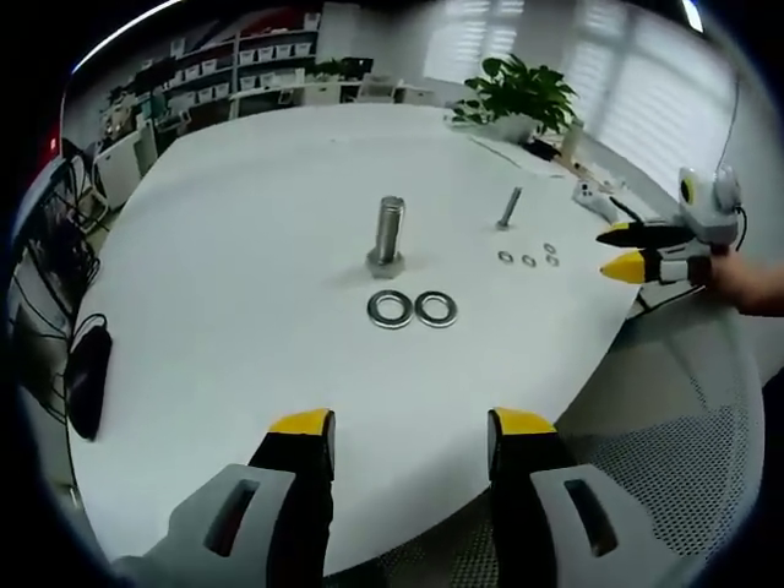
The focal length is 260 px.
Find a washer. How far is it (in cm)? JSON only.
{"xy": [382, 321], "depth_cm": 19.6}
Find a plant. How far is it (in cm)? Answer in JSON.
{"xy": [516, 88], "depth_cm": 62.5}
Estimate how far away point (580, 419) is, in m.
0.162
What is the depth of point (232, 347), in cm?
15.7
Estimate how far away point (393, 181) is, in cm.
35.4
